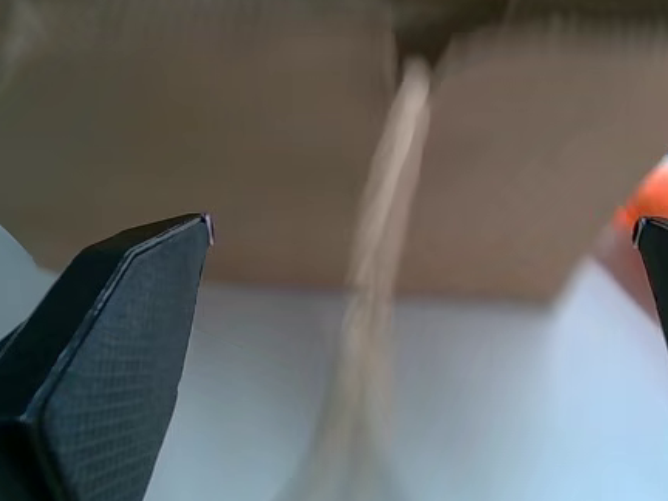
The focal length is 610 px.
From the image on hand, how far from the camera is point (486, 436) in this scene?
0.617ft

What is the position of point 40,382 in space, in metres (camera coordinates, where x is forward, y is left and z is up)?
(0.060, 0.027, -0.012)

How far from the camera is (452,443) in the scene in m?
0.187

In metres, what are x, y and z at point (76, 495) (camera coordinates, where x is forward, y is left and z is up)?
(0.064, 0.025, -0.024)

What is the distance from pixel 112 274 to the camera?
7.1 cm

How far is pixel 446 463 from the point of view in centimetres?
18.3

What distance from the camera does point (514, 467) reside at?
0.180 meters

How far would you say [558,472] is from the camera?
0.584ft

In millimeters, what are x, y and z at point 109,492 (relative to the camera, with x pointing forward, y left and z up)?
(70, 24, -26)

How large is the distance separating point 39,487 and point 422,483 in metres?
0.137

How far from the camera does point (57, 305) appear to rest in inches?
2.72

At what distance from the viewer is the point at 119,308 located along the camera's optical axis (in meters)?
0.071

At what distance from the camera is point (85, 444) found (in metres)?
0.065
